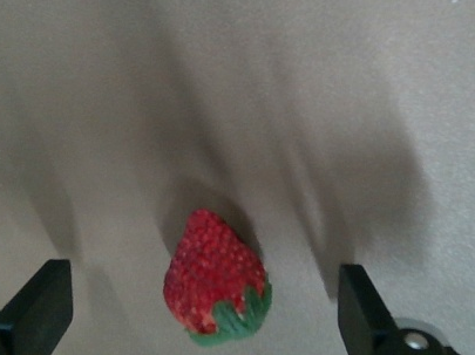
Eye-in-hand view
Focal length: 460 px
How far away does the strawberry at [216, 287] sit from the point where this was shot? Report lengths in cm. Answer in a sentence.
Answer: The distance between the camera and the strawberry at [216, 287] comes out to 13.5 cm.
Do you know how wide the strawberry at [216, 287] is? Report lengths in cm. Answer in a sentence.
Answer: The width of the strawberry at [216, 287] is 3.5 cm.
